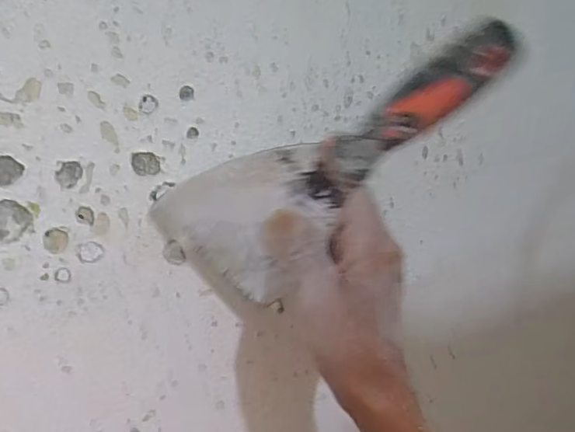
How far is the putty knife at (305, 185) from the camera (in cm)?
27.6
